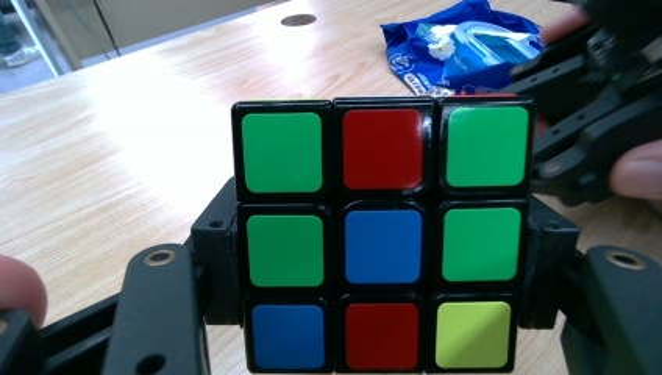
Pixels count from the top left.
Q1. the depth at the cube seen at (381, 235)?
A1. approx. 7.3 cm

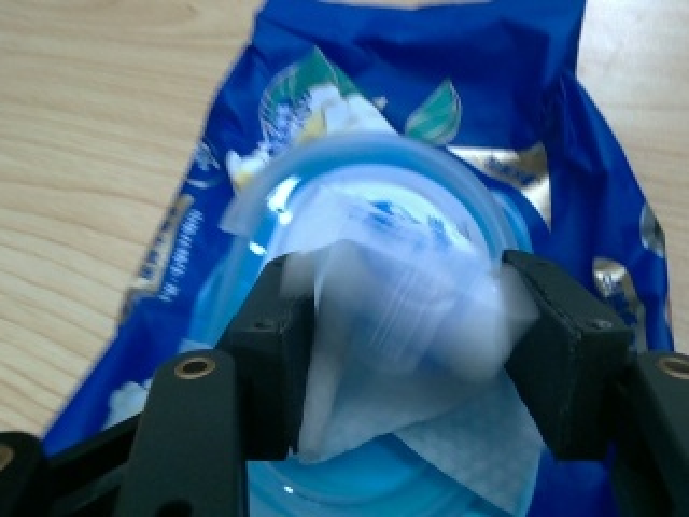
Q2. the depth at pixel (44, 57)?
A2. approx. 21.5 cm

